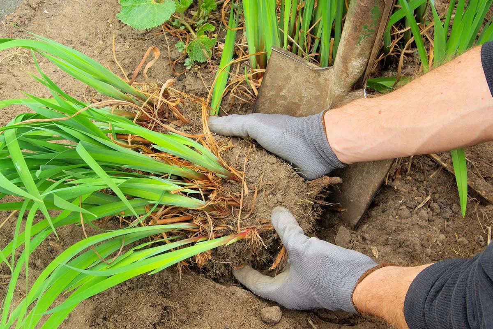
Query: camera to the small broad leaf at (200,48) distance pls
Result: Maybe 0.832 m.
Query: From where this photo was taken, how far away is the gray gardening glove at (308,271)?
Result: Around 0.700 m.
Query: dist the small broad leaf at (200,48) to the soil-covered root at (260,205)?
Result: 0.282 m
Query: what is distance of the soil-covered root at (260,205) to the camera
Result: 0.733 m, roughly.
Query: Is distance camera to the glove cuff at (321,140) smaller than 0.3 m?
Result: No
Query: how far away is the spot at pixel (256,130) from the camera in this shot
Result: Estimated at 0.745 m.
